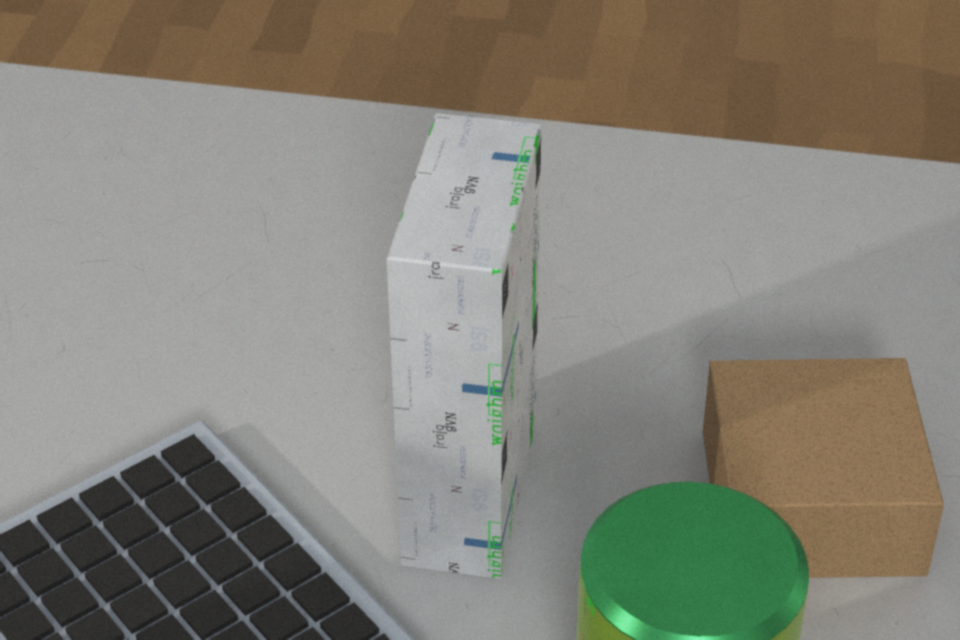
Q1. What's the camera depth reading for the box at pixel (465, 341)?
A1. It's roughly 68.4 centimeters from the lens.

Q2. What's the camera depth reading for the spot at pixel (813, 616)?
A2. It's roughly 75.2 centimeters from the lens.

Q3. What's the camera depth reading for the spot at pixel (260, 206)?
A3. It's roughly 94.2 centimeters from the lens.

Q4. What's the camera depth reading for the spot at pixel (42, 606)?
A4. It's roughly 74.0 centimeters from the lens.

Q5. What's the camera depth reading for the spot at pixel (802, 12)?
A5. It's roughly 230.8 centimeters from the lens.

Q6. What's the camera depth reading for the spot at pixel (385, 424)?
A6. It's roughly 83.1 centimeters from the lens.

Q7. From this vantage point, how far off is the spot at pixel (873, 466)?
A7. 75.2 centimeters, roughly.

Q8. does the spot at pixel (439, 420) exceed 38 centimeters in distance from the camera
A8. Yes

